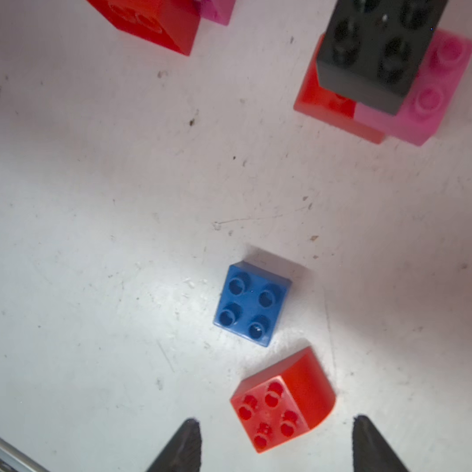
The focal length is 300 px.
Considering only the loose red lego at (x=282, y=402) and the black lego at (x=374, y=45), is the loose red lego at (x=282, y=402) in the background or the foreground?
The background.
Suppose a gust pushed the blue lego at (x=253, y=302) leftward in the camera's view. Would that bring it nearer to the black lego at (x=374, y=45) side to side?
No.
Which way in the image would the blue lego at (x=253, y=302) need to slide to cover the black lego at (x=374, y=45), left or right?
Right.
